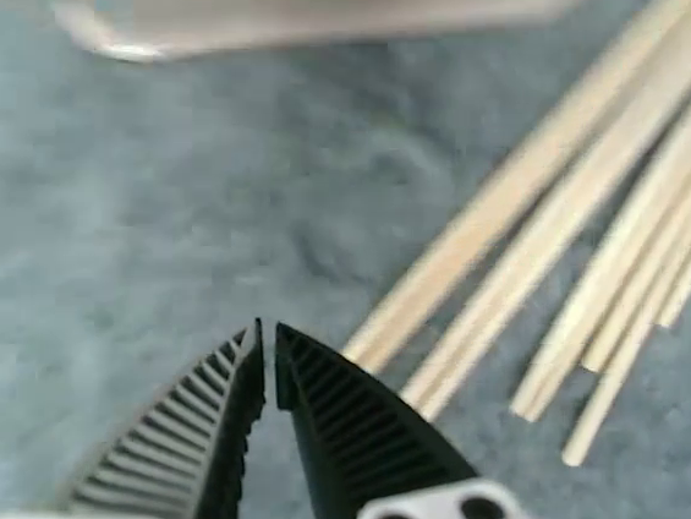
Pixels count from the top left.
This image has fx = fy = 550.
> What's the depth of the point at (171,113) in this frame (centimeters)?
The estimated depth of the point at (171,113) from the camera is 14.6 centimeters.
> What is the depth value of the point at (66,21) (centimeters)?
From where the picture was taken, the point at (66,21) is about 14.0 centimeters away.
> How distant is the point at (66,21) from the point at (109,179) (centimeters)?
From the point at (109,179) to the point at (66,21) it is 4.1 centimeters.
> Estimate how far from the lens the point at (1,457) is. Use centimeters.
The depth of the point at (1,457) is 16.0 centimeters.
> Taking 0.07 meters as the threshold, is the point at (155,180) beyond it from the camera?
yep
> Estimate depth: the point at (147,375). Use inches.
The distance between the lens and the point at (147,375) is 6.2 inches.
